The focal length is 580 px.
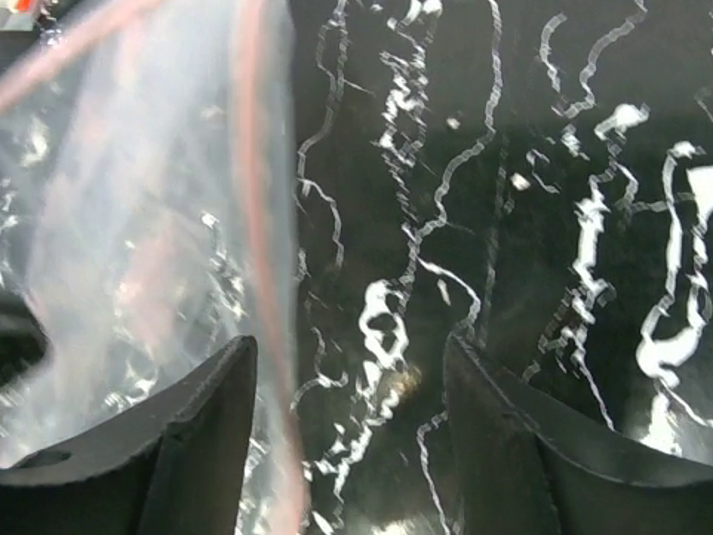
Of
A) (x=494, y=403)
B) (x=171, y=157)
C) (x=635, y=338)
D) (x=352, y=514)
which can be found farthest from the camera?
(x=171, y=157)

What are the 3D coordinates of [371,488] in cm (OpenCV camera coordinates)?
(0.7, 10.8, 28.1)

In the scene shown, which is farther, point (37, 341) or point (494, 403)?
point (37, 341)

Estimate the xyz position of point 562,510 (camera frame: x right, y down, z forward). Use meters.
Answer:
(0.024, 0.029, 0.068)

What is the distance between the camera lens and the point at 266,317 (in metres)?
0.322

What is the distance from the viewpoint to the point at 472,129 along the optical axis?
299 mm

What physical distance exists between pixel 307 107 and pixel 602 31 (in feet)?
0.530

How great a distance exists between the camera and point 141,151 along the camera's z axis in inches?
14.70

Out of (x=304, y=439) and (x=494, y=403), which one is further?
(x=304, y=439)

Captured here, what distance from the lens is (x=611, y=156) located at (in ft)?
0.881

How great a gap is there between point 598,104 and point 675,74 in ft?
0.113

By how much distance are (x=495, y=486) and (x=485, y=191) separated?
20.8 centimetres

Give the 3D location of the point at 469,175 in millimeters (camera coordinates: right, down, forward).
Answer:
(57, -46, 294)

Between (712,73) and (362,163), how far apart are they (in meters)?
0.170

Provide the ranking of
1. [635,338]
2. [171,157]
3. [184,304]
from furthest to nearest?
[171,157] > [184,304] > [635,338]

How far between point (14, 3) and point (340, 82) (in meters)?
0.315

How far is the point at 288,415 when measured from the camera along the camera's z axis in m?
0.303

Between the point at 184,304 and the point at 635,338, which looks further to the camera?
the point at 184,304

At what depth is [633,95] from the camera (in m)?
0.270

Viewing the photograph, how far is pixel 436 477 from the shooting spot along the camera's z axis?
0.884ft

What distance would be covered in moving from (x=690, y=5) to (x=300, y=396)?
10.53 inches

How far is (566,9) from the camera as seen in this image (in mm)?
292

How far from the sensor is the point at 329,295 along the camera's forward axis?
311 millimetres
